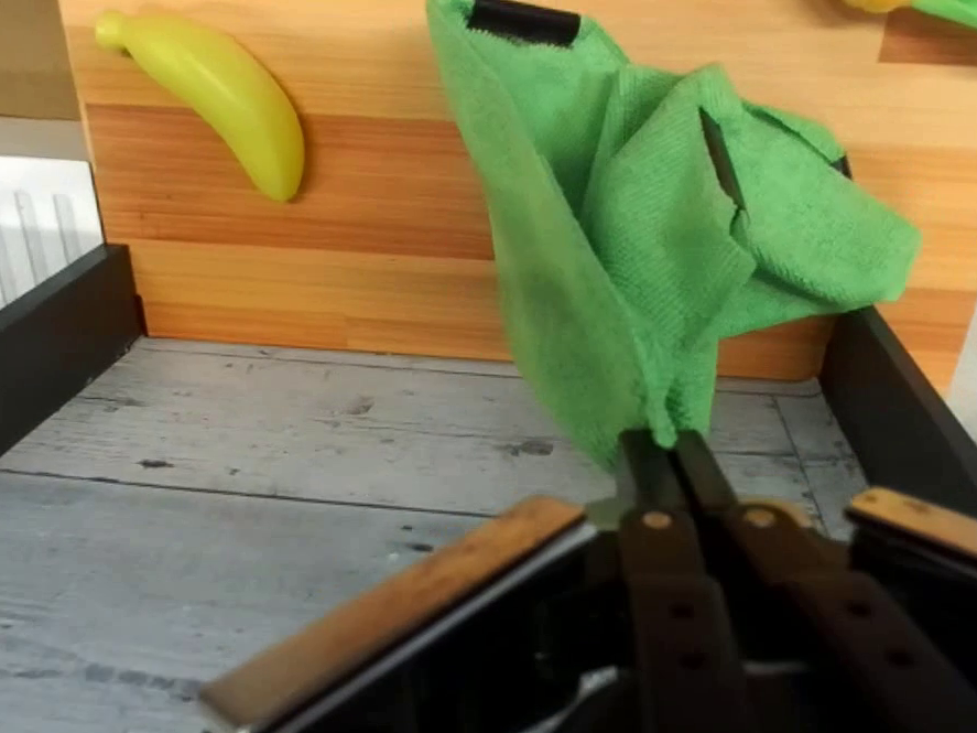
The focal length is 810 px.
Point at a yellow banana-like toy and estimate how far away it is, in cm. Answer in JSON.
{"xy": [190, 56], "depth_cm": 32.2}
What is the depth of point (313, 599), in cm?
25.0
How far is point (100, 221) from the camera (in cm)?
37.5
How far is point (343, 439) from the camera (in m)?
0.328
